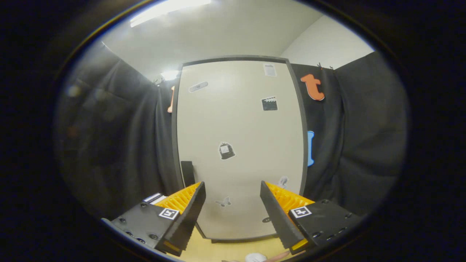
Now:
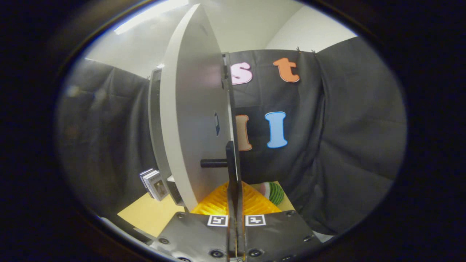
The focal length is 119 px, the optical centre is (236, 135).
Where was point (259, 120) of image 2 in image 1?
hidden
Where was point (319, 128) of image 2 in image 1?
[341, 145]
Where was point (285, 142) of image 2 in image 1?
[312, 162]
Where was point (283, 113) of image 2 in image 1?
[312, 133]
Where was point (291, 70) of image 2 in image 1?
[316, 87]
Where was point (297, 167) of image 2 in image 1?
[319, 184]
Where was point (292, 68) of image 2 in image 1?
[317, 85]
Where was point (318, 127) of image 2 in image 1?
[339, 144]
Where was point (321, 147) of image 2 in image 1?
[341, 163]
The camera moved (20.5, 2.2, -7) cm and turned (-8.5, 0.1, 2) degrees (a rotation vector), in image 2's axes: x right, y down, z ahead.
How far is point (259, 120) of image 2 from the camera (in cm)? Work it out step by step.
Same point in image 1: hidden, so can't triangulate
Depth by eye ≈ 86.8 cm
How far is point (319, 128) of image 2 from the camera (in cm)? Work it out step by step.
Same point in image 1: (341, 145)
Lens distortion: too large to triangulate
Depth by eye ≈ 76.5 cm
